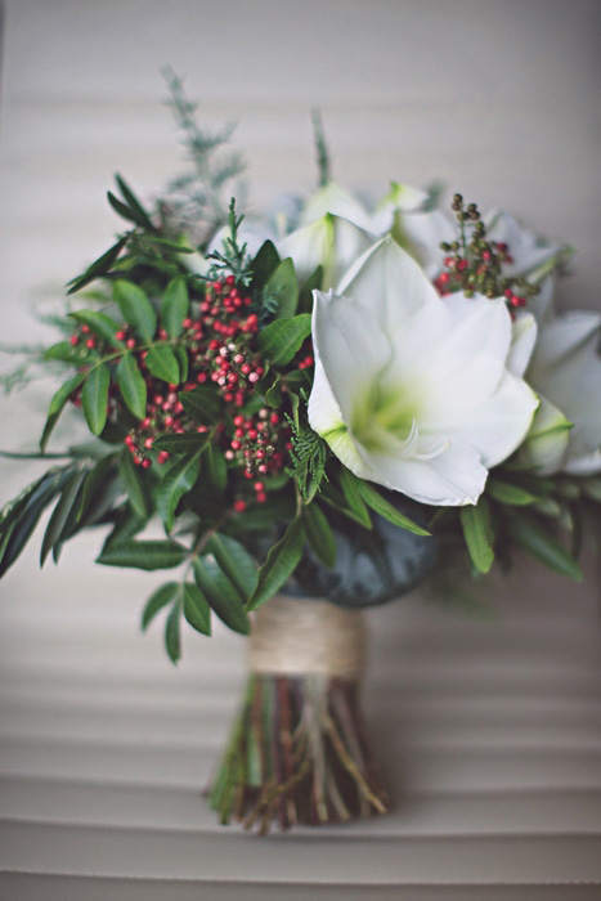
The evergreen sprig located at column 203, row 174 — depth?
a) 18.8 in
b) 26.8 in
b)
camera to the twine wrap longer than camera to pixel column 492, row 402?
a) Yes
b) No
a)
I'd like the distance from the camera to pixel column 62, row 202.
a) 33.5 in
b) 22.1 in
a)
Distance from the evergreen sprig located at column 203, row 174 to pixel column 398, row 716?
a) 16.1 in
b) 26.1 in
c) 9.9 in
a)
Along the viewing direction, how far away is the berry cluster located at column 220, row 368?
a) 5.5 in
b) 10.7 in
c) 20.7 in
c)
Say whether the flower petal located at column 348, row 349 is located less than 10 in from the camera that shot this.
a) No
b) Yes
a)
